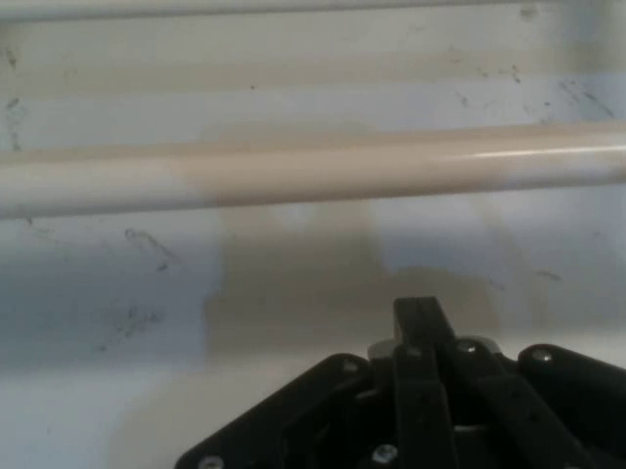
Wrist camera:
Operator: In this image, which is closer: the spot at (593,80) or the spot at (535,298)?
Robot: The spot at (535,298)
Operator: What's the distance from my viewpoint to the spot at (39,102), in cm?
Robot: 32.0 centimetres
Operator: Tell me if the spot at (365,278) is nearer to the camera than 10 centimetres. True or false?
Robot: False
